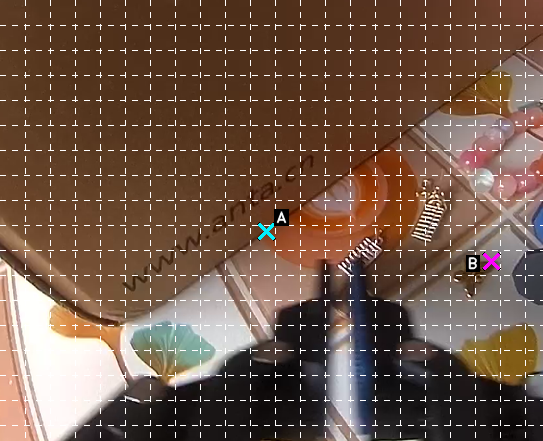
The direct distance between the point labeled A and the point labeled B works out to 8.3 centimetres.
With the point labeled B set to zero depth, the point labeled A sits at 2.3 centimetres.
